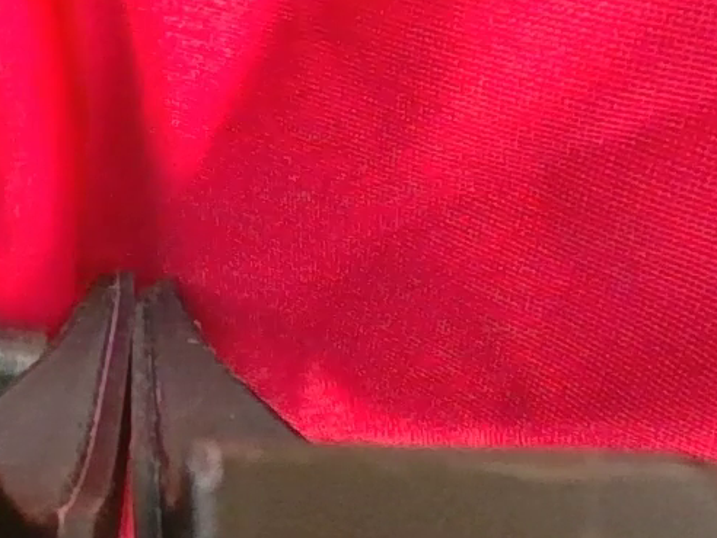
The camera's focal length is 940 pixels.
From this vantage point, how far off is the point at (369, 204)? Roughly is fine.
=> About 12 centimeters from the camera.
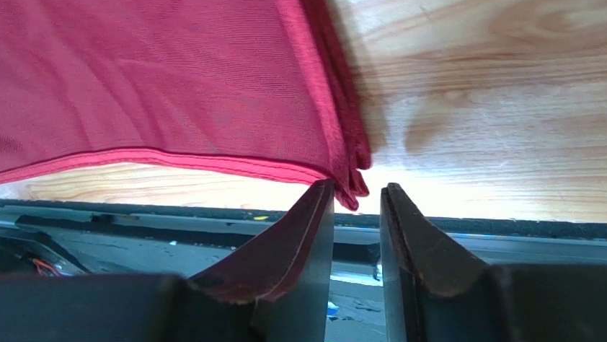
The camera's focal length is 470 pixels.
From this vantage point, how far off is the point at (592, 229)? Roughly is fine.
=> About 14 centimeters from the camera.
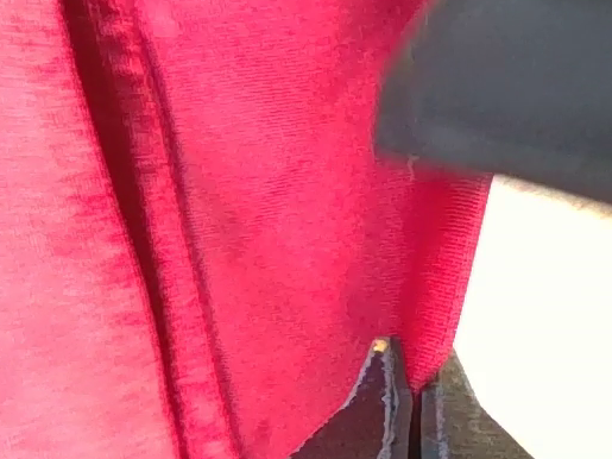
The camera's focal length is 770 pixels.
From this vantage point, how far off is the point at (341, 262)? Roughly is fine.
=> About 16 centimeters from the camera.
